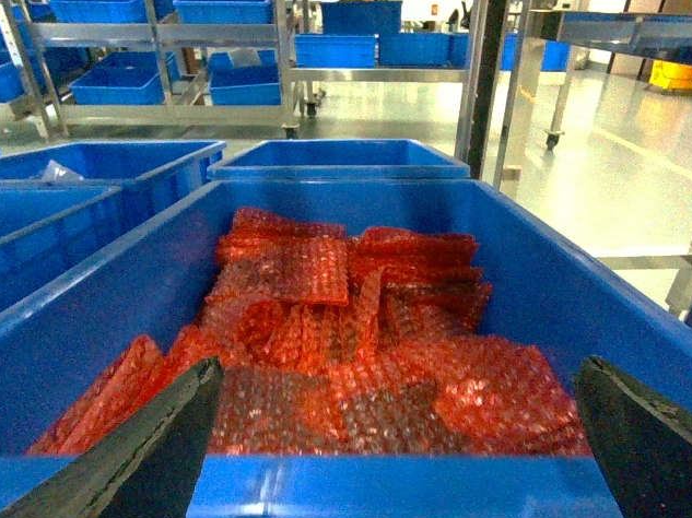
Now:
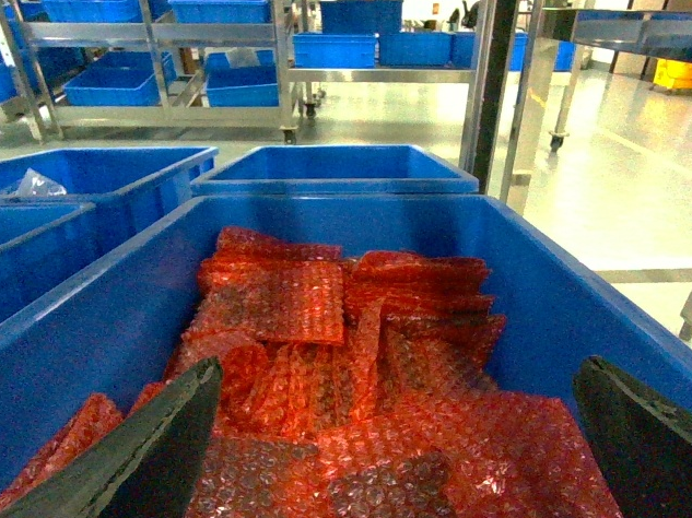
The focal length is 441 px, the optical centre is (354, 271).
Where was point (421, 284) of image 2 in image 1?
[417, 257]
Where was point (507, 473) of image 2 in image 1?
[485, 389]
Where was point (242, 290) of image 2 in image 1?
[256, 261]
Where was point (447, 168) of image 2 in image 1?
[442, 158]
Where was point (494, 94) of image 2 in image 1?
[486, 91]
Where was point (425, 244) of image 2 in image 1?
[421, 223]
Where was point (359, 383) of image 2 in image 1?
[362, 332]
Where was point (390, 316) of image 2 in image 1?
[389, 284]
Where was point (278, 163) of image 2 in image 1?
[285, 153]
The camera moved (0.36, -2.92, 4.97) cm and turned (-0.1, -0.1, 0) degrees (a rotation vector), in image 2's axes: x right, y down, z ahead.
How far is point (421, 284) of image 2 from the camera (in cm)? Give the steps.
Same point in image 1: (417, 257)
Lens distortion: small
Corrected for the turn = (417, 257) rotated by (0.1, 0.1, 0) degrees = (418, 256)
Disparity in y = 256 - 284 = -28 px
Pixels from centre = 256 - 271 = -15 px
Depth = (focal length × move down - pixels from centre × move ahead) / disparity = (441 × (-2.92) - (-15) × 4.97) / (-28) = (-1287.72 - (-74.55)) / (-28) = -1213.17 / (-28) = 43.3 cm
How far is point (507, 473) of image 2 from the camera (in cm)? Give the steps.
Same point in image 1: (485, 389)
Lens distortion: small
Corrected for the turn = (485, 389) rotated by (0.1, 0.1, 0) degrees = (486, 388)
Disparity in y = 388 - 473 = -85 px
Pixels from centre = 388 - 271 = 117 px
Depth = (focal length × move down - pixels from centre × move ahead) / disparity = (441 × (-2.92) - 117 × 4.97) / (-85) = (-1287.72 - 581.49) / (-85) = -1869.21 / (-85) = 22.0 cm
